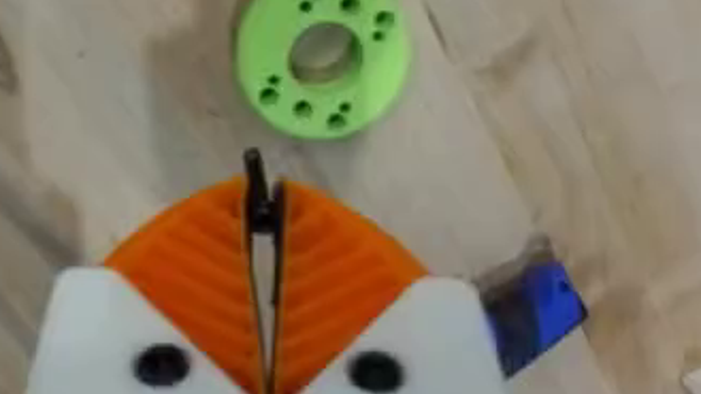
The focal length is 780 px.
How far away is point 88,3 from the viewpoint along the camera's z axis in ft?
1.213

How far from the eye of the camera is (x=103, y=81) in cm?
38.8

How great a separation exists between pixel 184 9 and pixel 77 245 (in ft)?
0.480

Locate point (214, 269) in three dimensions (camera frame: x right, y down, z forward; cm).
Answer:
(-2.9, 1.6, 16.6)

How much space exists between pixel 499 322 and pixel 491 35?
0.541ft

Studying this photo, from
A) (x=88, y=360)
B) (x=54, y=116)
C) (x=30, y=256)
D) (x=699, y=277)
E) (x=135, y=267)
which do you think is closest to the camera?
(x=88, y=360)

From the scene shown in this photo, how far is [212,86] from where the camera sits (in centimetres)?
40.1

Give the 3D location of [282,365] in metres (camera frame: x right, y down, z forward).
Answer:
(-0.013, 0.032, 0.149)

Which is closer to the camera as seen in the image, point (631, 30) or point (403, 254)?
point (403, 254)

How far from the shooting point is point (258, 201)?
0.183 meters

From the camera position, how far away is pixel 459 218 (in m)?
0.467

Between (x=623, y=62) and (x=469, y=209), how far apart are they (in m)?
0.116

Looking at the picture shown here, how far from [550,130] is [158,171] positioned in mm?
221

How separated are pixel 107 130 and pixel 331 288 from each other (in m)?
0.270

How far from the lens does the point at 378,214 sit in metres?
0.455

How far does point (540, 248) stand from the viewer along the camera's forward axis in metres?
0.488

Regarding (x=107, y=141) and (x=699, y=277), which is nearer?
(x=107, y=141)

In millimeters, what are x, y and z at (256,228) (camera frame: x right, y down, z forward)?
(-22, 7, 179)

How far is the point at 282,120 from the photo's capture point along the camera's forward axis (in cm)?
39.6

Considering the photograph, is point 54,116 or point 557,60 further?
point 557,60

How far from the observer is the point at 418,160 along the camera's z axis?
446mm

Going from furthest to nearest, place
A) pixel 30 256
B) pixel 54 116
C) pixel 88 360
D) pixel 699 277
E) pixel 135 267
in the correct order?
pixel 699 277 → pixel 30 256 → pixel 54 116 → pixel 135 267 → pixel 88 360

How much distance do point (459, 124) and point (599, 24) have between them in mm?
90
